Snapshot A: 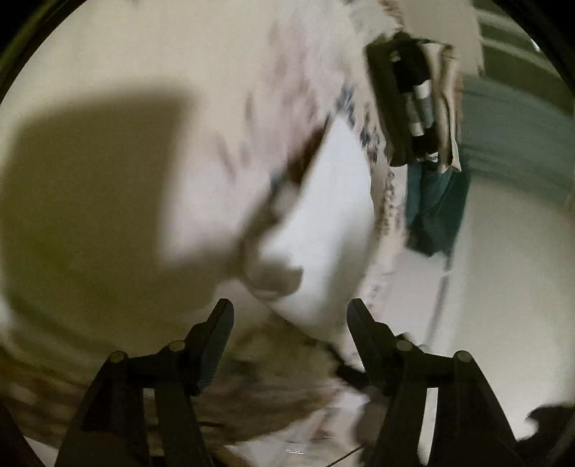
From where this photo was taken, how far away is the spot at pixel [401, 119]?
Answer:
35.1 cm
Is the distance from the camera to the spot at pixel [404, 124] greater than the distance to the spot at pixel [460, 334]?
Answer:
nope
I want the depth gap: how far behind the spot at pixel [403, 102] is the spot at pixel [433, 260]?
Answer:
66.0 cm
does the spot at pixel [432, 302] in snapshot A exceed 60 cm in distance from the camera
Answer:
yep
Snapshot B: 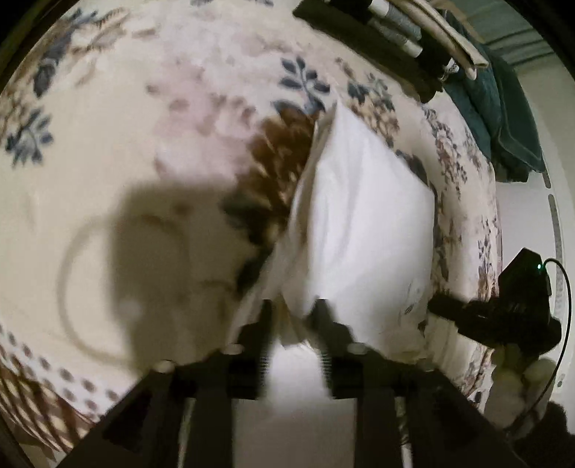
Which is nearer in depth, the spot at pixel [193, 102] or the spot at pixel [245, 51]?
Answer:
the spot at pixel [193, 102]
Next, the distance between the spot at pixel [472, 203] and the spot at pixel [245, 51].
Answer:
53.6 cm
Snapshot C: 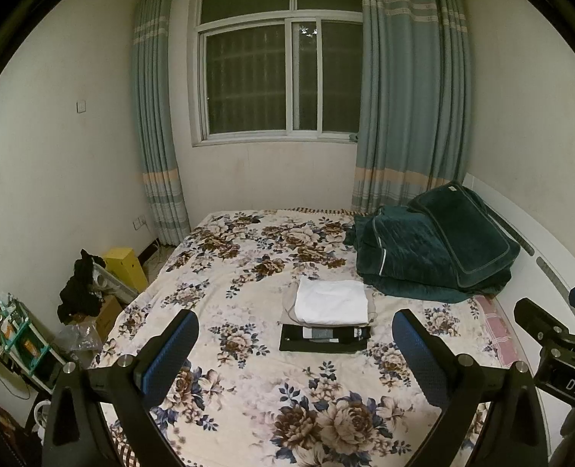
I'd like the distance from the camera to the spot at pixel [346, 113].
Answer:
122.0 cm
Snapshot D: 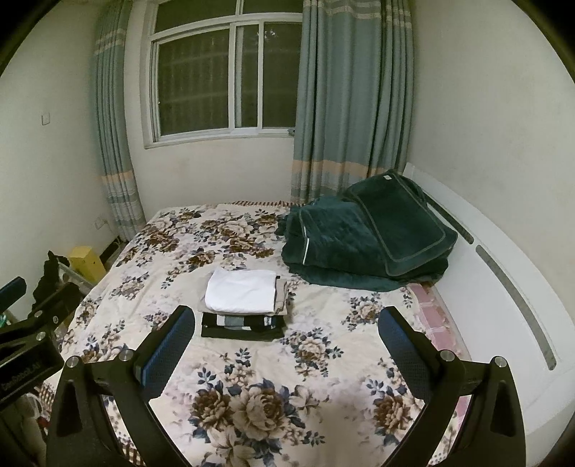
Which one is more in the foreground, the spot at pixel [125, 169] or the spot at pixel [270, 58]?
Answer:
the spot at pixel [270, 58]
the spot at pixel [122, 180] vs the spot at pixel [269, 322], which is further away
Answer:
the spot at pixel [122, 180]
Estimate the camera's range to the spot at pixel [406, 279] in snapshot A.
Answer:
98.0 cm
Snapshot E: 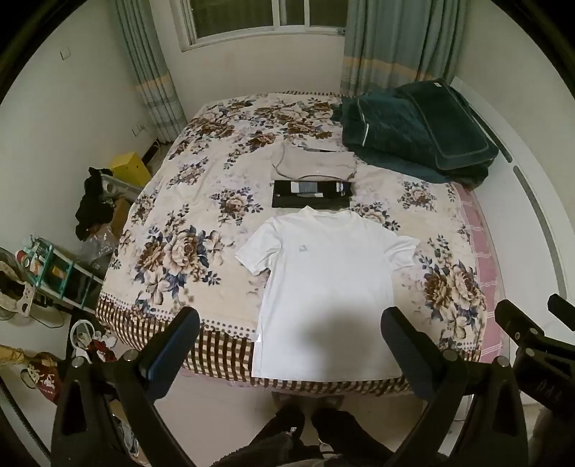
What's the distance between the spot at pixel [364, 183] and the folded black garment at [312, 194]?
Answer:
21.7 cm
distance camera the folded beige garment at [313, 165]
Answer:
55.6 cm
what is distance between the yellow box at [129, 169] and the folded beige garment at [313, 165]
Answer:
116.1 cm
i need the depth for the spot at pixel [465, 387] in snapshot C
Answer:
5.2 cm
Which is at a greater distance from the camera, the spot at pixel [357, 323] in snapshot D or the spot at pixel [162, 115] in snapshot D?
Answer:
the spot at pixel [162, 115] in snapshot D
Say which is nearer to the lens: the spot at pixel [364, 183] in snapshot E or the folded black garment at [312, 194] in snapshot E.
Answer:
the folded black garment at [312, 194] in snapshot E
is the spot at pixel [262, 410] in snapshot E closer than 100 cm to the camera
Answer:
yep
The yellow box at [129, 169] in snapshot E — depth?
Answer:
103.5 cm
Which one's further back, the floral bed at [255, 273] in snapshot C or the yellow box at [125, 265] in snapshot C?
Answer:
the yellow box
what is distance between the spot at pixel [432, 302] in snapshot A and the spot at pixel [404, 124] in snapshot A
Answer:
89.6 cm
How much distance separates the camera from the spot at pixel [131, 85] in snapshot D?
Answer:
92.1 cm
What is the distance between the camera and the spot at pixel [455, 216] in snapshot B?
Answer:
32.3 cm
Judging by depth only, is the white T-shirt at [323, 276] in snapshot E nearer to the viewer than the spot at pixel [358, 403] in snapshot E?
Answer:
yep
